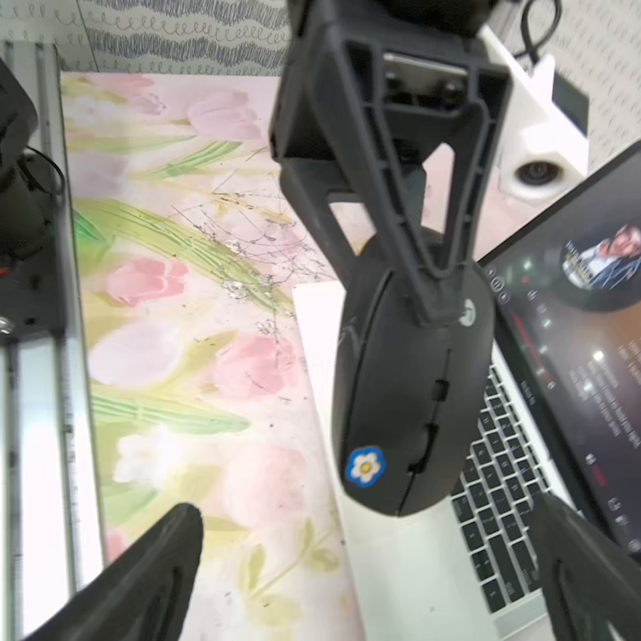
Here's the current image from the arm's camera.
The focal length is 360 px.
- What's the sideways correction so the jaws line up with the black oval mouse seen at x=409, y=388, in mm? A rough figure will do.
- 14 millimetres right to line up with the black oval mouse seen at x=409, y=388.
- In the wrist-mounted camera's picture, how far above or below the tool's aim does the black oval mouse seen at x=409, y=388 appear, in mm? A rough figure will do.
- I'd say 17 millimetres up.
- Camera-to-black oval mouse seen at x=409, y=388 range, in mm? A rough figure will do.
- It's about 114 millimetres away.
